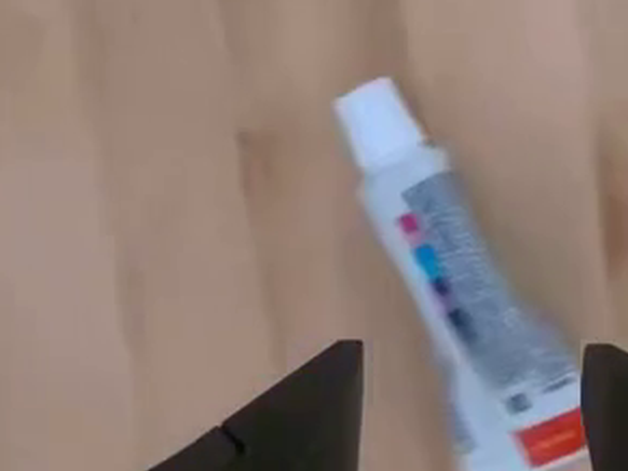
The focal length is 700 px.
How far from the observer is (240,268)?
0.202 m

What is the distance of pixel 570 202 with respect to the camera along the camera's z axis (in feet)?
0.544

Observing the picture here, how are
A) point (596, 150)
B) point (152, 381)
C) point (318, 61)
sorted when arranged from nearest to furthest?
1. point (596, 150)
2. point (318, 61)
3. point (152, 381)

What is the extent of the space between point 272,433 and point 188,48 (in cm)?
15.0

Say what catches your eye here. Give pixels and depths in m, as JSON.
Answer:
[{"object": "white toothpaste tube", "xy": [458, 314], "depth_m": 0.162}]

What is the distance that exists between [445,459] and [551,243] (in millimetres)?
64

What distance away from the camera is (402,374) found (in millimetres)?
187

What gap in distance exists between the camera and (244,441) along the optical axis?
0.236 ft

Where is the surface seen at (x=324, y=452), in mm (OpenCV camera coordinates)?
(1, 24, 79)

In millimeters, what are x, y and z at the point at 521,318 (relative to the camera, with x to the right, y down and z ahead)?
(50, 20, 163)

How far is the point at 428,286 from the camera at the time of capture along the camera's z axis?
6.44 inches

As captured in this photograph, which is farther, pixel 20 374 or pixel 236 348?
pixel 20 374

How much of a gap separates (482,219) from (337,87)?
0.168 feet

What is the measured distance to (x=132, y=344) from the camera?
0.716 feet

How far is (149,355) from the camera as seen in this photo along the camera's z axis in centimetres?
21.6

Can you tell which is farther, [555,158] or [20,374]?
[20,374]

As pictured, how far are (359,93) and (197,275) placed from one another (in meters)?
0.072

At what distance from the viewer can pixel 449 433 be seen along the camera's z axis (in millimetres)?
182
